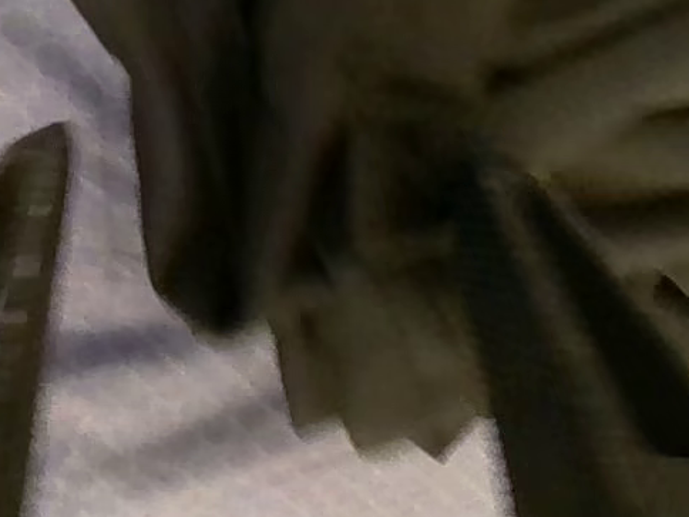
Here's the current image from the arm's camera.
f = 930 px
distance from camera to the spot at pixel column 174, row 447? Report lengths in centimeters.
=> 20.9
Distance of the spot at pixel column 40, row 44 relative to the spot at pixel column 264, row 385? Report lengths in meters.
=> 0.094
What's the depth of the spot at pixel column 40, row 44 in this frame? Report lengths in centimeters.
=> 15.0
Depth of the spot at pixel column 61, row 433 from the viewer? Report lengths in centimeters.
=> 19.5
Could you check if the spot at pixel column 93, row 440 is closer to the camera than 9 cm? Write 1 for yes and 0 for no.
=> 0
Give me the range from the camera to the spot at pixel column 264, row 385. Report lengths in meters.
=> 0.210
